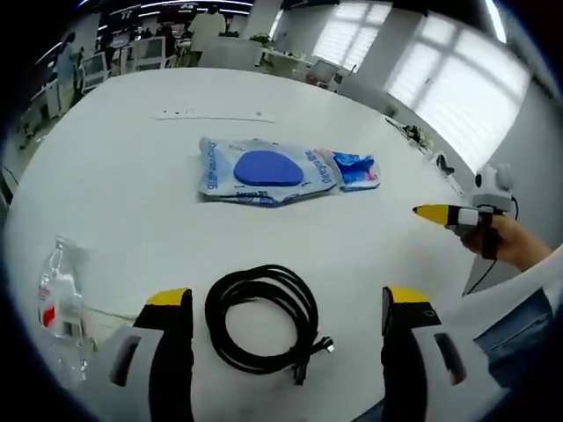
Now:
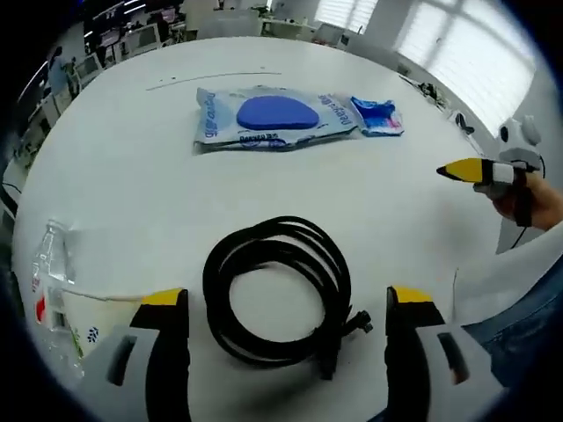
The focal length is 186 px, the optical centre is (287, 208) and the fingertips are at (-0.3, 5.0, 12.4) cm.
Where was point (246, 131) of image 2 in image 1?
[242, 187]
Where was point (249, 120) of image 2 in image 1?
[244, 177]
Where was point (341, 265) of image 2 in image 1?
[311, 301]
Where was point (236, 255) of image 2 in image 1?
[232, 291]
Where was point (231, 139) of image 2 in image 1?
[229, 193]
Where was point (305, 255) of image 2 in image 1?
[284, 294]
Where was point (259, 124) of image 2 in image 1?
[253, 181]
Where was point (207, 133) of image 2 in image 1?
[209, 184]
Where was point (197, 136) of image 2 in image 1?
[200, 186]
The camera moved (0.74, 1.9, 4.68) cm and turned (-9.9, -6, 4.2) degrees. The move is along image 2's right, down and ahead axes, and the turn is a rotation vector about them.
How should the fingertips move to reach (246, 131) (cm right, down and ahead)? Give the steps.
Same point in image 1: (242, 187)
Lens distortion: too large to triangulate
Depth ~ 19.1 cm
Right of the camera ~ -4.5 cm
Down from the camera ~ -8.6 cm
Offset = (right, down, depth) - fingertips = (-4.5, -8.6, 19.1) - (-0.3, 5.0, 12.4) = (-4.2, -13.6, 6.7) cm
Between the fingers? no
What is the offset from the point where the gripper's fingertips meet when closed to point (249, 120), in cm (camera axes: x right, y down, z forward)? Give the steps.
Same point in image 1: (244, 177)
Lens distortion: too large to triangulate
Depth ~ 19.7 cm
Right of the camera ~ -4.4 cm
Down from the camera ~ -10.3 cm
Offset = (right, down, depth) - fingertips = (-4.4, -10.3, 19.7) - (-0.3, 5.0, 12.4) = (-4.1, -15.3, 7.3) cm
Between the fingers? no
